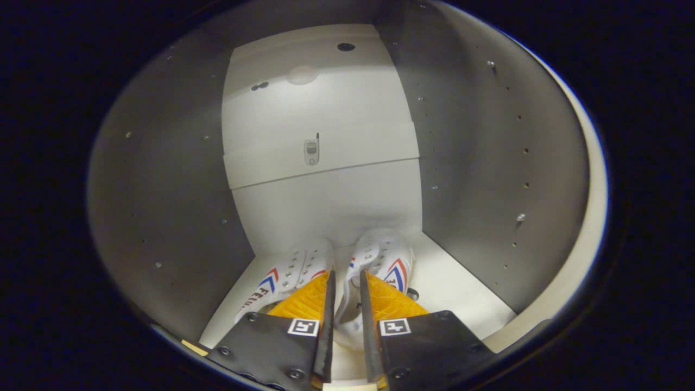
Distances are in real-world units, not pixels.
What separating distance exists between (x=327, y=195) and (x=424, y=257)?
19.0cm

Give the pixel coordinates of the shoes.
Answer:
[371,255]

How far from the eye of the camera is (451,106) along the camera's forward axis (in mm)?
153

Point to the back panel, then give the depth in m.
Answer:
(320, 136), 0.258 m

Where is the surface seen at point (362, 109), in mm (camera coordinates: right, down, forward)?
(18, -174, 254)

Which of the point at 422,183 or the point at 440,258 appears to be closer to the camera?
the point at 440,258

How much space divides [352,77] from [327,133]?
13.7 cm

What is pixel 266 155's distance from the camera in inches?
10.06

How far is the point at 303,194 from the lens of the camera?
280mm

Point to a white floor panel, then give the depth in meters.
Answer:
[461, 296], 0.143 meters

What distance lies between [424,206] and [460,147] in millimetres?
149

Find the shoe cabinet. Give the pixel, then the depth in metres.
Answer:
[477,163], 0.146 metres

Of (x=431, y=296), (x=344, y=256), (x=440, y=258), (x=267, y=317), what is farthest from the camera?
(x=344, y=256)

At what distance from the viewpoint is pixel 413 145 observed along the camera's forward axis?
0.271m

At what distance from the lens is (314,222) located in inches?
11.66

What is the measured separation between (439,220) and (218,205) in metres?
0.350

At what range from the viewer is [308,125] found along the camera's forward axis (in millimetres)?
253

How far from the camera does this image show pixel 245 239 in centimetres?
28.9

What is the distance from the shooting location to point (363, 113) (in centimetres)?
25.5

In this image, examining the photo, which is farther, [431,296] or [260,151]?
[260,151]

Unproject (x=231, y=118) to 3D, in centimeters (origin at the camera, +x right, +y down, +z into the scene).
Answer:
(-22.0, -17.5, 23.1)
